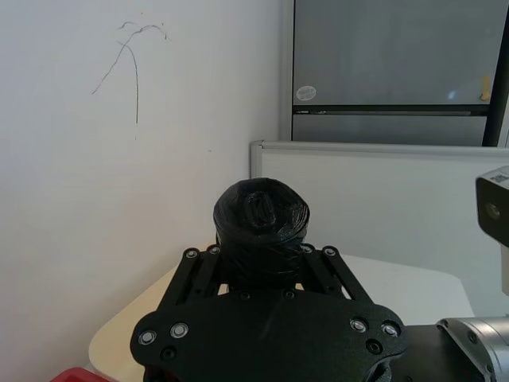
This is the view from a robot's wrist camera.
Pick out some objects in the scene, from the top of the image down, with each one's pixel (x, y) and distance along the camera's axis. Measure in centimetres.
1. white board: [124, 125], 45.4 cm
2. white board: [415, 206], 74.4 cm

